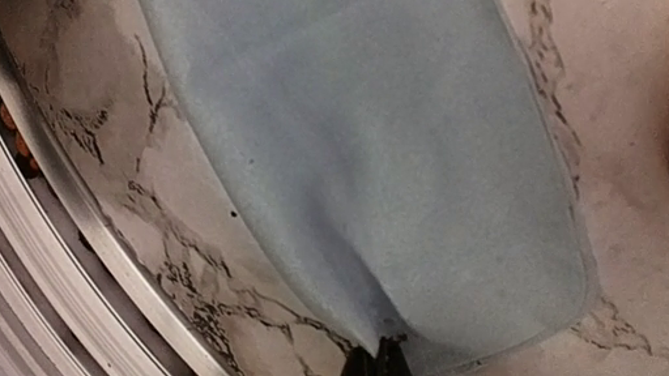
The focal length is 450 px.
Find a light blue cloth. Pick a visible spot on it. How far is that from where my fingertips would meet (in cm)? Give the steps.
Where the fingertips would meet: pixel (374, 366), depth ≈ 9.4 cm
Light blue cloth: pixel (349, 75), depth ≈ 8.8 cm
Forward = object depth − fingertip depth = 8.8 − 9.4 = -0.6 cm
Right of the fingertips ≈ -0.5 cm
Down from the fingertips ≈ -6.4 cm
Straight-line distance = √(forward² + right² + down²) = √((-0.6)² + (-0.5)² + (-6.4)²) = 6.4 cm
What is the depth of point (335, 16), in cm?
8.7
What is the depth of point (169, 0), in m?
0.088
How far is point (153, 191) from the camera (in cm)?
9.4
